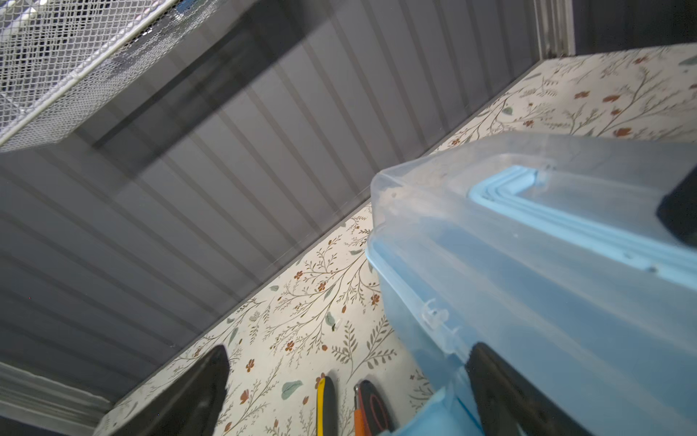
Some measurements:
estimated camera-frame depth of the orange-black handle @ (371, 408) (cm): 22
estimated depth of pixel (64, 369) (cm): 48
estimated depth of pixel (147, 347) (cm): 52
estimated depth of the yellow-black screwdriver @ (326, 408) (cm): 24
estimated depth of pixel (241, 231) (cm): 48
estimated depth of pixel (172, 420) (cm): 7
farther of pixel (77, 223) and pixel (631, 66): pixel (77, 223)
